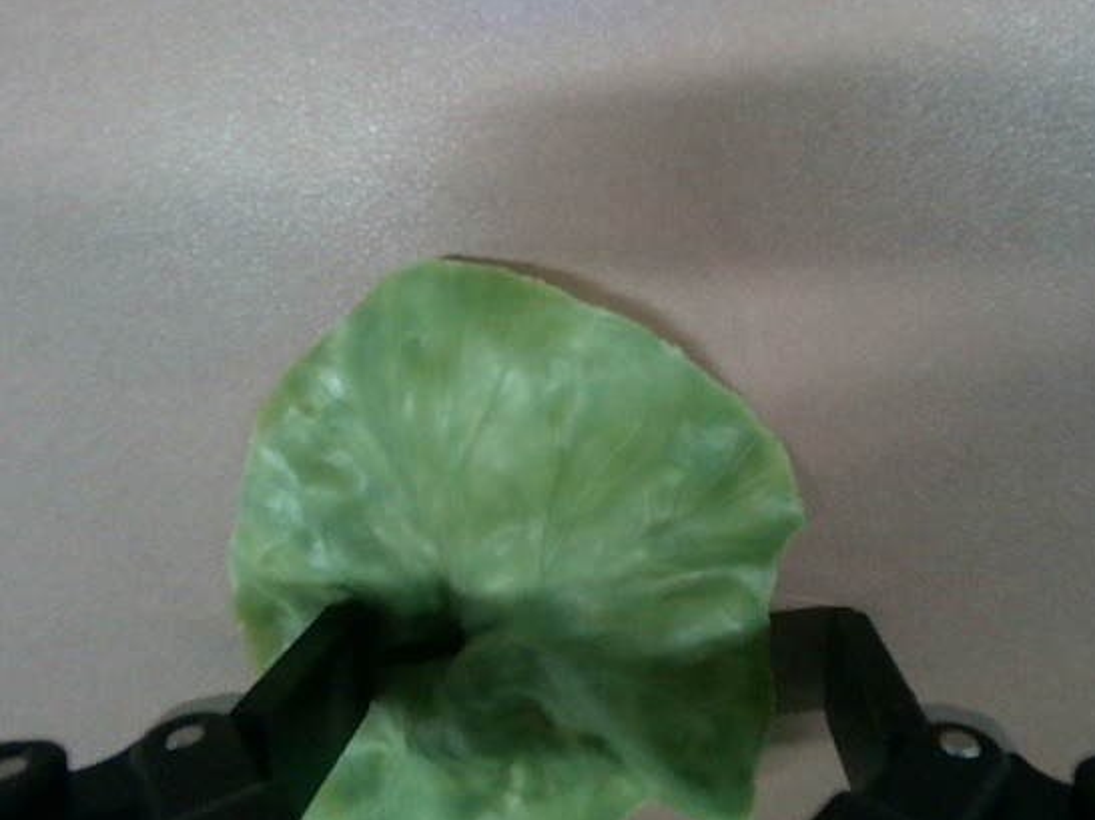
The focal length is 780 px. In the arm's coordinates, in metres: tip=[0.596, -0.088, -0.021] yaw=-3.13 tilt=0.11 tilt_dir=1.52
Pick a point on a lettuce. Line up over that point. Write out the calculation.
Lettuce: pixel (492, 456)
Where the gripper would land: (599, 649)
Gap right in the image ≈ -0.014 m
Gap up in the image ≈ 0.052 m
Image right, in the arm's axes = (cos(yaw), sin(yaw)) = (cos(-3.13), sin(-3.13)) = (-1.000, -0.012)
Image up, in the arm's axes = (-sin(yaw), cos(yaw)) = (0.012, -1.000)
Move = gap right * image right + gap up * image up = -0.014 * (-1.000, -0.012) + 0.052 * (0.012, -1.000) = (0.015, -0.052) m
New position = tip + move = (0.596, -0.088) + (0.015, -0.052) = (0.611, -0.140) m
Length of the move = sqrt(0.015^2 + (-0.052)^2) = 0.054 m
Lined up to begin with (within 0.02 m)? 0.054 >= 0.02, so no
